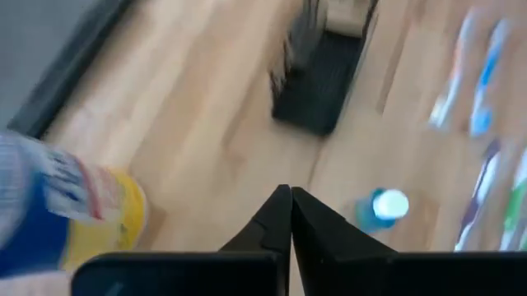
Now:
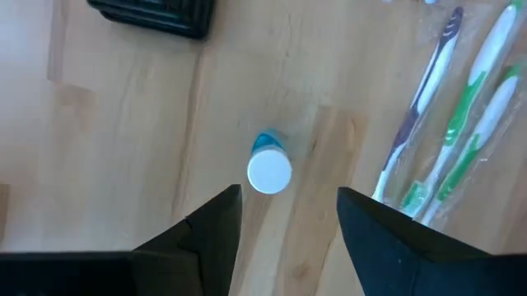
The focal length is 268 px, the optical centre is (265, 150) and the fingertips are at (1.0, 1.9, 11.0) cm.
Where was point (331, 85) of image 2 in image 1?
[407, 176]
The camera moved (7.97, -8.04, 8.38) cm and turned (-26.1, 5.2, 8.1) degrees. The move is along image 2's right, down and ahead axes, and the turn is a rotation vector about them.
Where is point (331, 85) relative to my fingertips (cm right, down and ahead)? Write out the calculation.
Match in image 1: (407, 176)
Lens distortion: small
Corrected for the turn = (407, 176) rotated by (26.1, -5.2, -8.1) degrees = (380, 31)
Disparity in y = 31 - 85 = -54 px
Pixels from centre = 31 - 150 = -119 px
Depth = (focal length * move down - pixels from centre * move ahead) / disparity = (268 * (-8.04) - (-119) * 8.38) / (-54) = (-2154.72 - (-997.22)) / (-54) = -1157.5 / (-54) = 21.4 cm
Right of the camera = (x - centre x) * depth / focal length = (331 - 265) * 21.4 / 268 = 5.3 cm
Down from the camera = (y - centre y) * depth / focal length = (85 - 150) * 21.4 / 268 = -5.2 cm
Offset = (right, down, depth) - fingertips = (5.3, -5.2, 21.4) - (1.0, 1.9, 11.0) = (4.3, -7.1, 10.4) cm
Between the fingers? no
